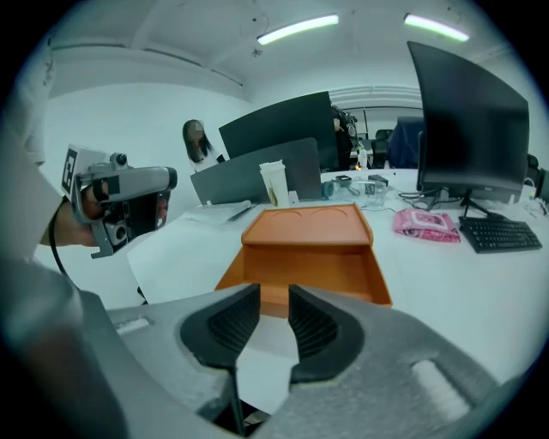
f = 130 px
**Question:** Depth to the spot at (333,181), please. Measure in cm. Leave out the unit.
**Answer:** 50.8

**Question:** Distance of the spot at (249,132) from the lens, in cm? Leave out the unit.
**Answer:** 63.1

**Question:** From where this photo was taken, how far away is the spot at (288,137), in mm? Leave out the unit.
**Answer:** 593

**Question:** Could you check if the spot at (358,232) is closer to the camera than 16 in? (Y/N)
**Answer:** Y

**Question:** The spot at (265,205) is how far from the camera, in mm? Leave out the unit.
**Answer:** 643

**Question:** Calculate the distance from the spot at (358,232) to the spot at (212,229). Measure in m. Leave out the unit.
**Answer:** 0.536

